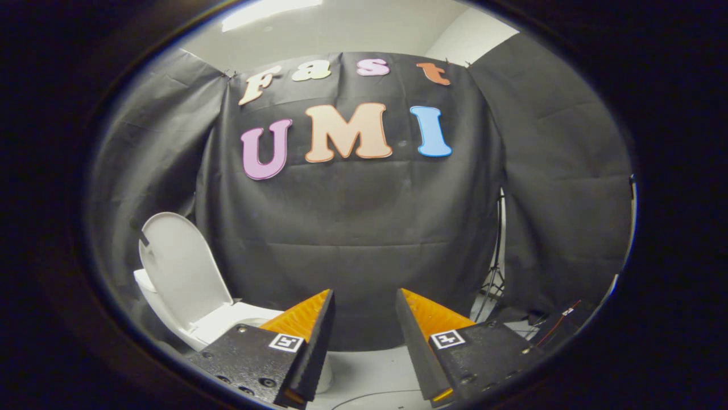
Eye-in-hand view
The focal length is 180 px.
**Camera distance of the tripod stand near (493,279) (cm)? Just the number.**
101.1

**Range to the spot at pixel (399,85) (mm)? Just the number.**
732

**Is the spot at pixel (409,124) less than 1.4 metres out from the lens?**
yes

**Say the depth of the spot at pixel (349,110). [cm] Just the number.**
71.3

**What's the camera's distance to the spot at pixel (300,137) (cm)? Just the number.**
70.7

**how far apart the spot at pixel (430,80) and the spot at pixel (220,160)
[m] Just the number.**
1.290

